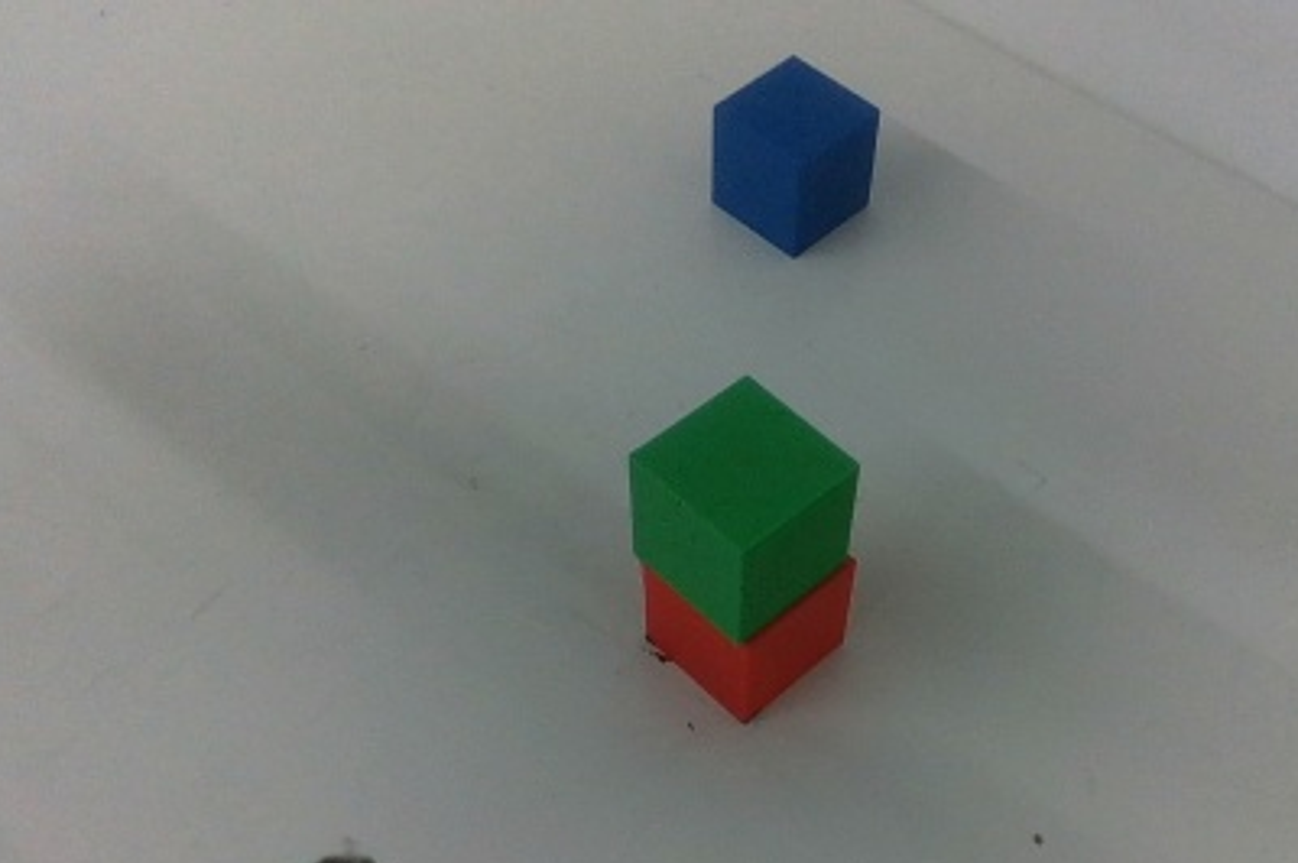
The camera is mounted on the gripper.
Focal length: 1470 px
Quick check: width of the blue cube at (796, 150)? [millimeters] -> 77 mm
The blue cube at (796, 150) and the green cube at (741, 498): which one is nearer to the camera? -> The green cube
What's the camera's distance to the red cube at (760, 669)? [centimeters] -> 48.2 cm
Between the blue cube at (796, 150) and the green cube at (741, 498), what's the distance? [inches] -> 8.3 in
